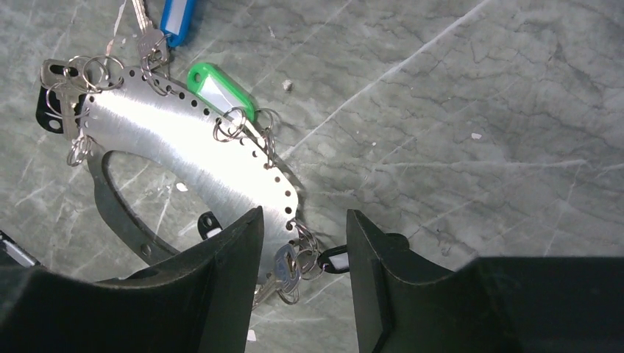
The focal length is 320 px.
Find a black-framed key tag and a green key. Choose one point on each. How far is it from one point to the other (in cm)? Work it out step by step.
Black-framed key tag: at (332, 260), depth ≈ 17.4 cm
Green key: at (217, 91), depth ≈ 18.2 cm
Gap in the image plane ≈ 11.5 cm
Depth gap = 18.2 − 17.4 = 0.8 cm
Straight-line distance = √(gap in the image plane² + depth gap²) = √(11.5² + 0.8²) = 11.5 cm
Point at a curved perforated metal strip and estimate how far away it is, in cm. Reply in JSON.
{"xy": [154, 126], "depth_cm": 19.6}
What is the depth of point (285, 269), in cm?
18.2
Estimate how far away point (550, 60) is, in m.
0.138
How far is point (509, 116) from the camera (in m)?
0.146
